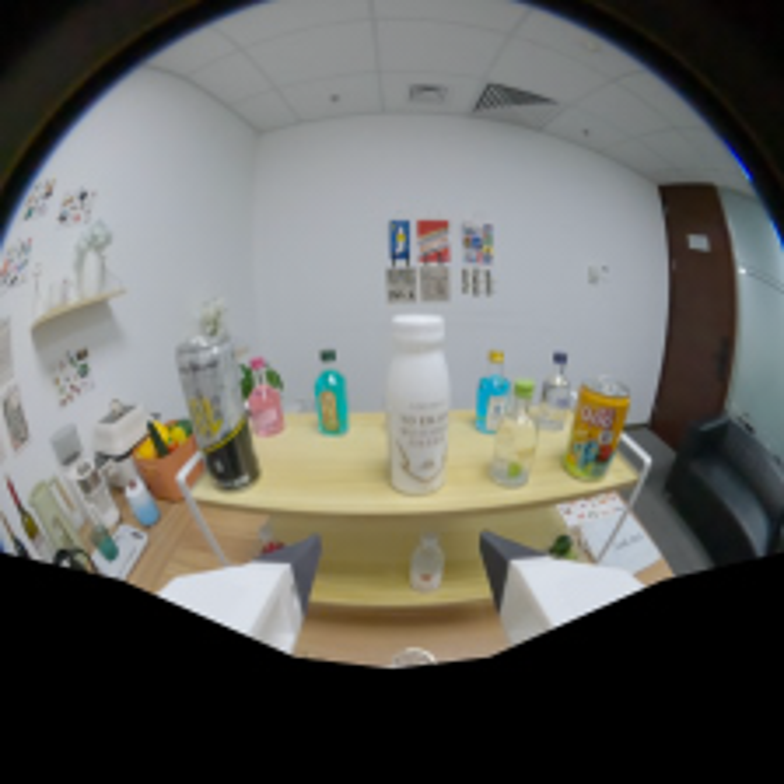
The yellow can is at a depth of 9.0 inches.
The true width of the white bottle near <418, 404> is 1.9 inches.
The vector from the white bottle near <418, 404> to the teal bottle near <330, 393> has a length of 5.7 inches.
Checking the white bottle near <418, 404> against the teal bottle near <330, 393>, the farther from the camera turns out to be the teal bottle.
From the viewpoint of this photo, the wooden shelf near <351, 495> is 10.3 inches away.
